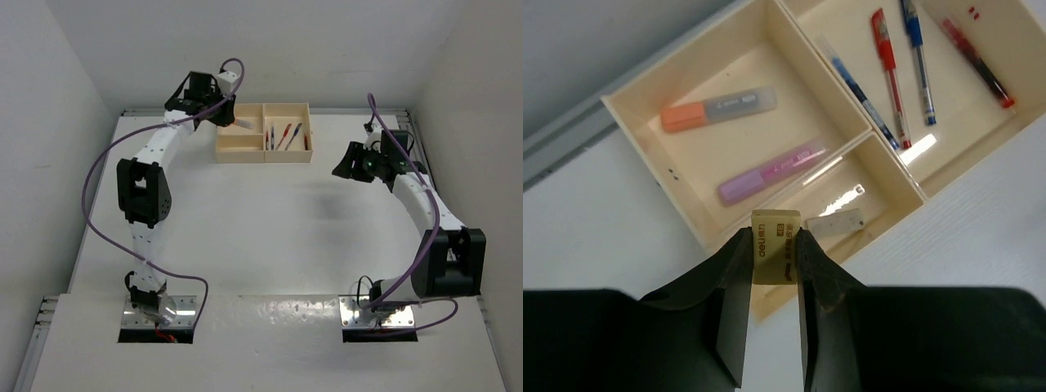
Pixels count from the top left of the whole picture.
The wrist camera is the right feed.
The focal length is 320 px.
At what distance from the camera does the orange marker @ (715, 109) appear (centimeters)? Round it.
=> Roughly 31 cm.
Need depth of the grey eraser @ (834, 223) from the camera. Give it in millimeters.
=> It's roughly 315 mm from the lens.
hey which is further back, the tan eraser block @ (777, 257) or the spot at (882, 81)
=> The spot at (882, 81).
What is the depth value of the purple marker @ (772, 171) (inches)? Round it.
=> Around 12 in.
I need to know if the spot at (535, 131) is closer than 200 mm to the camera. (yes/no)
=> no
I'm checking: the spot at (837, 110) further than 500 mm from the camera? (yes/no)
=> no
